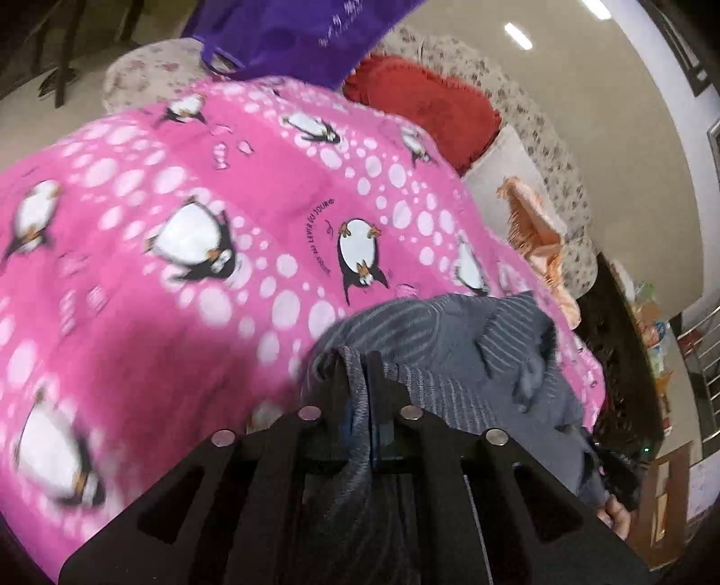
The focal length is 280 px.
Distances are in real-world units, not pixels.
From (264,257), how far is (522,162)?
2.591ft

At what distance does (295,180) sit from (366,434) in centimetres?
16.0

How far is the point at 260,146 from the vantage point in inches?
6.51

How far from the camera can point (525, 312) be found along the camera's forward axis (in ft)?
0.785

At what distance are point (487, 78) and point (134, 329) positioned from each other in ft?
3.203

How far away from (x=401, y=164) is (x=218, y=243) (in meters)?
0.171

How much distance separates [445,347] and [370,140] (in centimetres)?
18.1

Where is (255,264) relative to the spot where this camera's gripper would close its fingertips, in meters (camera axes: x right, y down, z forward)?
(-0.053, -0.050, 0.007)

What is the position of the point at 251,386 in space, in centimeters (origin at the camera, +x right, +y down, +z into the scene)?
(-4.7, 4.2, 11.4)

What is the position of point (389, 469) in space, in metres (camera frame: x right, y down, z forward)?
(0.009, 0.051, 0.069)

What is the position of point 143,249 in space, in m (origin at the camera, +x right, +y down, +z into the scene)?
(-0.101, -0.021, 0.102)

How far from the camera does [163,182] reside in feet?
0.383

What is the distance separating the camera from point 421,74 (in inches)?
21.14

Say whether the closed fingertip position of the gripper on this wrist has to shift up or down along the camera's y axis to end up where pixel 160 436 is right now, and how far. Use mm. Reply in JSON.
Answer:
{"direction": "down", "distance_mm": 22}

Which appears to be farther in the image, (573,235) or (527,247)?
(573,235)

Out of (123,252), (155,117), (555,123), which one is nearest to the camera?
(123,252)

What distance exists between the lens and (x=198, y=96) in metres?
0.150

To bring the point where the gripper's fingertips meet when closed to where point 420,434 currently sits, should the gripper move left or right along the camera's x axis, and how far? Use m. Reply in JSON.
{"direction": "right", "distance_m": 0.019}

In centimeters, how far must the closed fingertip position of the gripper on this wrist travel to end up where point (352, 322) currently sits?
2.9

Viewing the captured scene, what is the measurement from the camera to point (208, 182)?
0.440 feet

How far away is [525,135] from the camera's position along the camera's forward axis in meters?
0.653

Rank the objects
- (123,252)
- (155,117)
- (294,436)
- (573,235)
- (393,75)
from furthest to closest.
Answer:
1. (573,235)
2. (393,75)
3. (155,117)
4. (123,252)
5. (294,436)

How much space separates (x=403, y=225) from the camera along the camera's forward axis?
0.212 metres

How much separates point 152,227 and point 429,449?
0.147 metres

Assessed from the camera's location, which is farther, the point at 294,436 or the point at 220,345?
the point at 220,345

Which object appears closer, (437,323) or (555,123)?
(437,323)

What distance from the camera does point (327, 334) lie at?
14.6 cm
